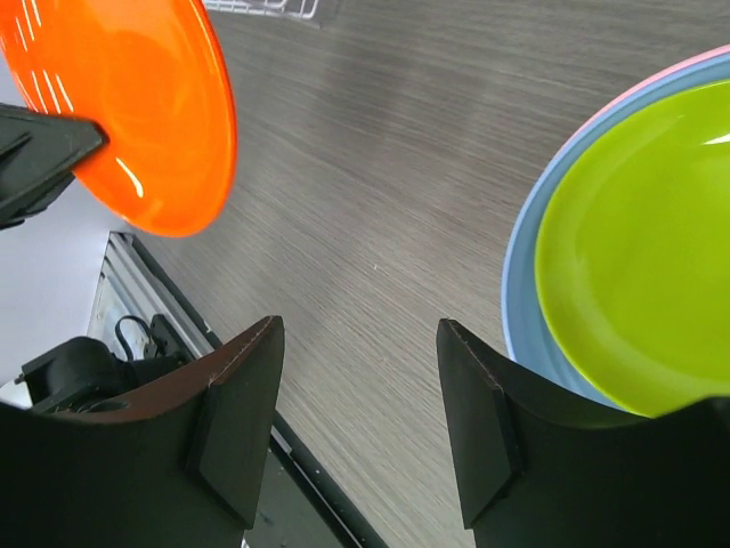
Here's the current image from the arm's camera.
<question>In order to align with the light blue plate at pixel (533, 348), should the arm translate left or right?</question>
<answer>right</answer>
<question>The gripper must shift which way to line up with the orange plate at pixel (135, 67), left or right?</question>
<answer>left</answer>
<question>how far ahead along the gripper direction is the light blue plate at pixel (533, 348)</question>
<answer>0.038 m</answer>
<question>What direction, left or right, puts the gripper in line with the lime green plate at pixel (632, 262)?</question>
<answer>right</answer>
